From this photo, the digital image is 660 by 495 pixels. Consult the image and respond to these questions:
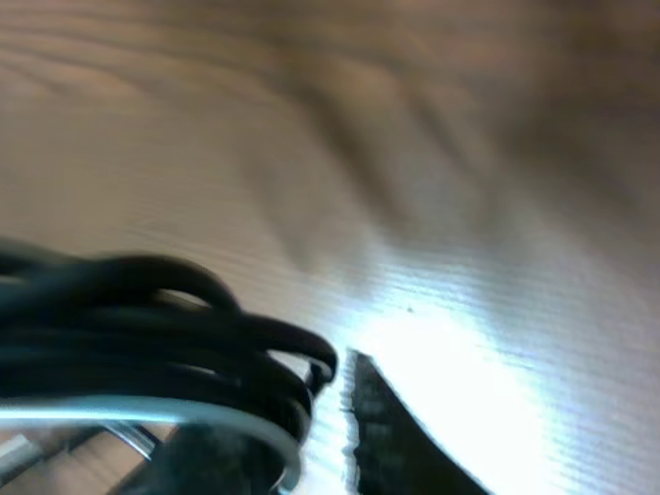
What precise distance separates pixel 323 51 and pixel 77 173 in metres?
0.183

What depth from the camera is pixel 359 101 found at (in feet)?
0.612

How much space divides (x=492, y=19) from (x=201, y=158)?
0.144 metres

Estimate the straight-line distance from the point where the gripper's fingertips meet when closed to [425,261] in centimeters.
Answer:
10.4

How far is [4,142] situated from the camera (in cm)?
30.7

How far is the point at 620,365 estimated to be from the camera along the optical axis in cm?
15.8

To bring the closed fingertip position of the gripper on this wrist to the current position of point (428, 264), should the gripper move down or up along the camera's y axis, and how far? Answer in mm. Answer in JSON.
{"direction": "up", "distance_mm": 28}

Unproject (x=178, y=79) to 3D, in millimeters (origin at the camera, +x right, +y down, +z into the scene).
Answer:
(-80, -89, 228)

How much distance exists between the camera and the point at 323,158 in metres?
0.197

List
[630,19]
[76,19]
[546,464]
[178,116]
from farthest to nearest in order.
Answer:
[76,19], [178,116], [546,464], [630,19]

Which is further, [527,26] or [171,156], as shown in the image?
[171,156]

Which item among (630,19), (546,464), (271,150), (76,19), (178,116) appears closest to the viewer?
(630,19)

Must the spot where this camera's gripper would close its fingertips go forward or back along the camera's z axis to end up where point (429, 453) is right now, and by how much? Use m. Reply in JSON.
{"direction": "back", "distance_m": 0.032}

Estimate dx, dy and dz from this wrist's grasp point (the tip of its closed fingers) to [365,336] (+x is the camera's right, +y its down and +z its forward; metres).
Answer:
(0.023, 0.005, 0.104)

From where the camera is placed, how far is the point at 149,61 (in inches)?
9.24

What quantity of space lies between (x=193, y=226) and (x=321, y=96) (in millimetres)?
97

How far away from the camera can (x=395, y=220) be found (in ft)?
0.612

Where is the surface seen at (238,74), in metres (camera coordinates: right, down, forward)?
(-0.044, -0.083, 0.211)

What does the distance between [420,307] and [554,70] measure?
97mm

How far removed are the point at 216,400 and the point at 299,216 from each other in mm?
129

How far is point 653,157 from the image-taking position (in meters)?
0.148

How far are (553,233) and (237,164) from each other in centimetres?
14.0

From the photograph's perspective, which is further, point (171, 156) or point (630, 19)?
point (171, 156)

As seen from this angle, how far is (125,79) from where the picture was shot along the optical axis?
0.244m

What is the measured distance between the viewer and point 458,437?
0.610 ft

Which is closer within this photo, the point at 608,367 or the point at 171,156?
the point at 608,367

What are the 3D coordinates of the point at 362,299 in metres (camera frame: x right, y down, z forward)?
(0.014, 0.022, 0.197)
